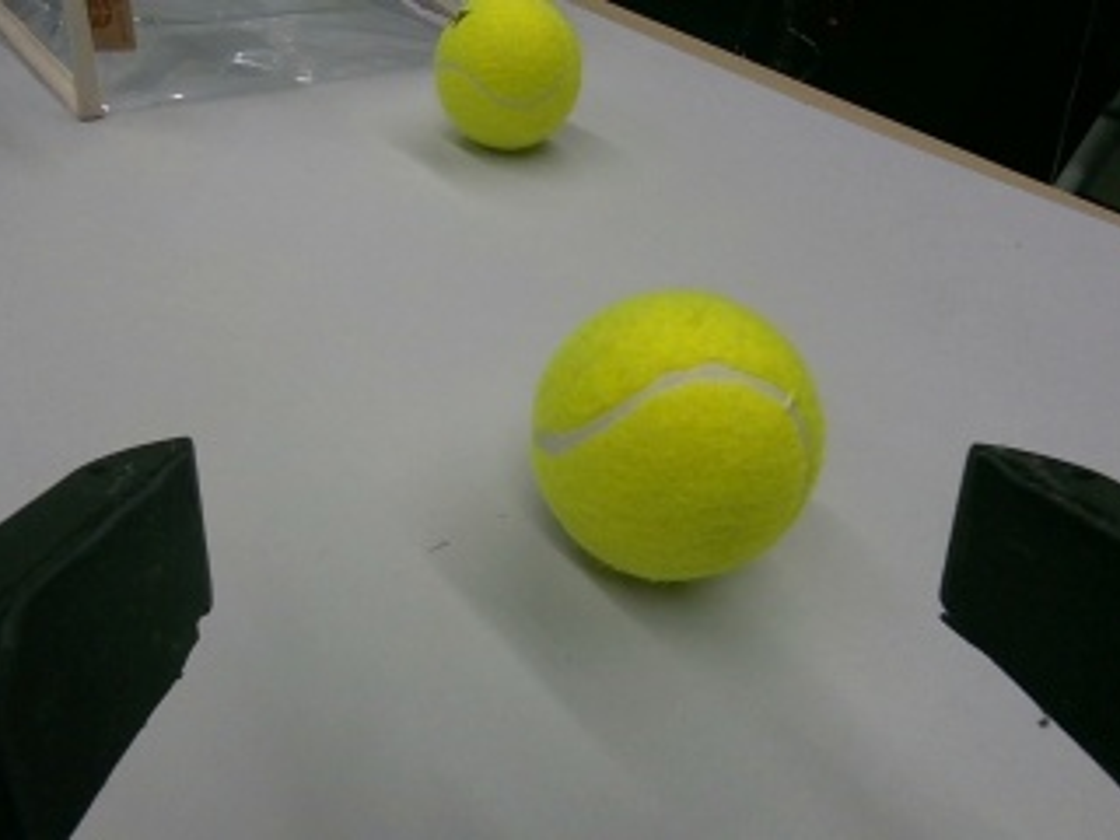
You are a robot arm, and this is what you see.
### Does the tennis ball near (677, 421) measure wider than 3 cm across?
Yes

